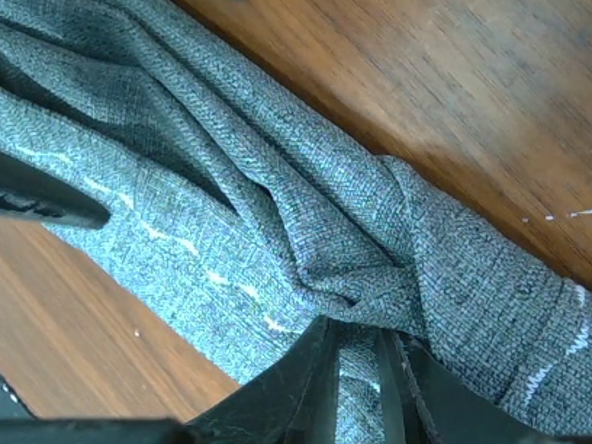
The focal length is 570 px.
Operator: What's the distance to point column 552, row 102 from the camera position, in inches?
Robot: 4 in
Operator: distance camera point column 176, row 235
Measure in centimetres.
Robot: 16 cm
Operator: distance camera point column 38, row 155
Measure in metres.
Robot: 0.17 m
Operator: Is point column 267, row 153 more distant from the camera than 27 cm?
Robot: no
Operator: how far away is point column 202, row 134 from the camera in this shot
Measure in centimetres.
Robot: 15 cm
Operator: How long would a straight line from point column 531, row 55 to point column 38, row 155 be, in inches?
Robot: 5 in
